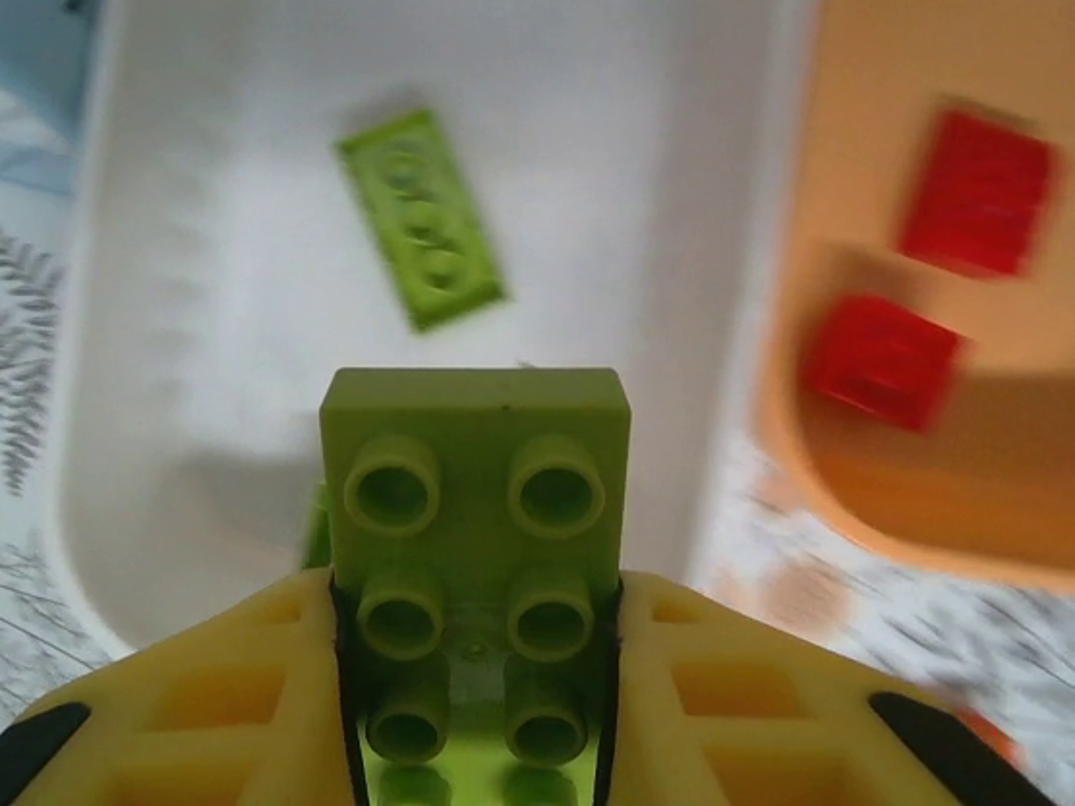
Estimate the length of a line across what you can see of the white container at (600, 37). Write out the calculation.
Real size ≈ 16.4 cm
Opposite edges: (72, 265), (768, 265)
Size in pixels = 768 - 72 = 696 px
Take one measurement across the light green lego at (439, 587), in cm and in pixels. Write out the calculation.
Real size ≈ 3.1 cm
Opposite edges: (333, 587), (617, 587)
Size in pixels = 617 - 333 = 284 px
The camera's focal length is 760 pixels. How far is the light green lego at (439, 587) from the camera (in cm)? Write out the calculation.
Depth = focal length · real size / size in pixels = 760 · 3.1 / 284 = 8.3 cm
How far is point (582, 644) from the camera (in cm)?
8.0
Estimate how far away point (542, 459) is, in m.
0.074
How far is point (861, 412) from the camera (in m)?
0.236
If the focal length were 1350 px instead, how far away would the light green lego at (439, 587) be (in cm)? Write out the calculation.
Depth = focal length · real size / size in pixels = 1350 · 3.1 / 284 = 14.7 cm
